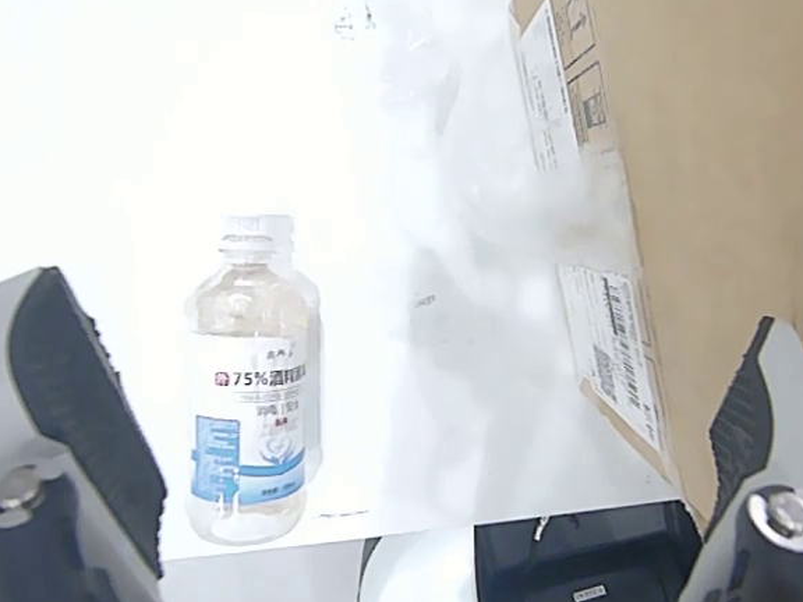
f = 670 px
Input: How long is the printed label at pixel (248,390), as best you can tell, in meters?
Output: 0.089 m.
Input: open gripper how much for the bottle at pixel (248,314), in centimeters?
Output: 5.9 cm.
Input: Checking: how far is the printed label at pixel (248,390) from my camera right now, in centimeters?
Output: 34.9 cm.
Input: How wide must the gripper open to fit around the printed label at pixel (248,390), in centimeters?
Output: 5.6 cm.
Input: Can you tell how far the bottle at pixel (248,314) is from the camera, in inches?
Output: 13.8 in.
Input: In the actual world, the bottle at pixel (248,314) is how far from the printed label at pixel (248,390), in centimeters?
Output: 4.0 cm.
